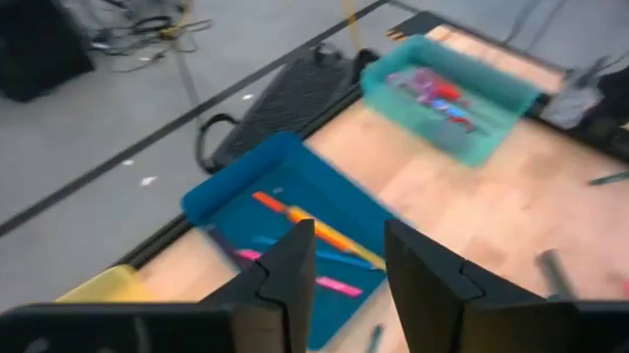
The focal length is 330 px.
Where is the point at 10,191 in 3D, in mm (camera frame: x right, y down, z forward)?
(-1406, 71, 1542)

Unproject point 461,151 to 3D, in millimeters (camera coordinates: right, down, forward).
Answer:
(240, -40, 535)

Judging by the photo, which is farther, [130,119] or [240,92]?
[240,92]

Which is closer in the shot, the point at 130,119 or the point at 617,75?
the point at 617,75

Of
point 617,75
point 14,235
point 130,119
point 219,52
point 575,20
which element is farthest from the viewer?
point 575,20

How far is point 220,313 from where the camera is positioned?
0.114 feet

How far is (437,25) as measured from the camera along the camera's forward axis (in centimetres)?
249.9

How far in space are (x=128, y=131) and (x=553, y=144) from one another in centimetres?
187.3

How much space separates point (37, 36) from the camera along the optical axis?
71.09 inches

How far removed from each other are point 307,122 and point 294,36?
2039mm

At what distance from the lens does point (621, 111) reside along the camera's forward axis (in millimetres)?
506

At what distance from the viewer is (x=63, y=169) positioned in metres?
1.62

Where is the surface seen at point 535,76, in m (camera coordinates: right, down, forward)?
(0.461, -0.210, 0.678)

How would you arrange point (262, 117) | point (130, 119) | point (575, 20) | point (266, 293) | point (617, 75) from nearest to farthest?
point (266, 293) < point (617, 75) < point (262, 117) < point (130, 119) < point (575, 20)

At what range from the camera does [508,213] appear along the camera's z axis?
48.5 centimetres

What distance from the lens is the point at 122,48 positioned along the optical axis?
2263mm

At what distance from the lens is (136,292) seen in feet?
1.24

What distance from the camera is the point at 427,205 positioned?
1.624 ft

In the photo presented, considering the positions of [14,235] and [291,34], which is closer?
[14,235]

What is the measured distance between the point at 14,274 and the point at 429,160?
160.7 centimetres

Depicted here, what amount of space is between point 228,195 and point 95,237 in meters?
1.23

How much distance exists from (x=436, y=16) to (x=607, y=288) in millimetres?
2631

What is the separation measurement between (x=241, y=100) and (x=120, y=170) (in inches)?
29.53
